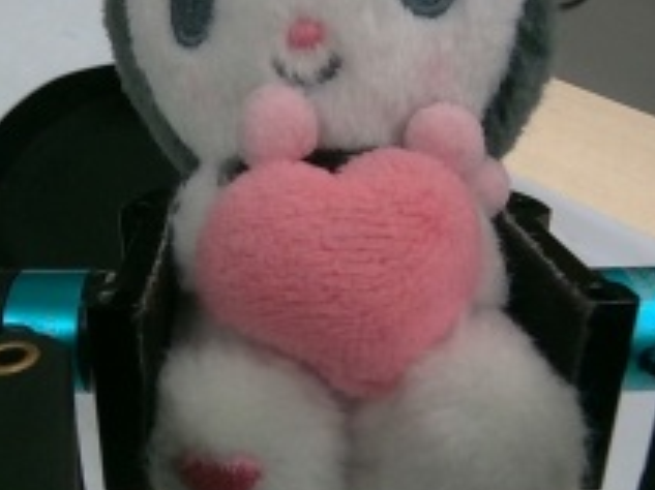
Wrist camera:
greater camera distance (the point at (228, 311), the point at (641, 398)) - the point at (641, 398)
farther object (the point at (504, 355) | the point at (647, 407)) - the point at (647, 407)
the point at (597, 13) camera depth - 1256 mm
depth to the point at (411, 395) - 74 mm
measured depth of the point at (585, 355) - 80 mm
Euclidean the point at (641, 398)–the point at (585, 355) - 238 mm
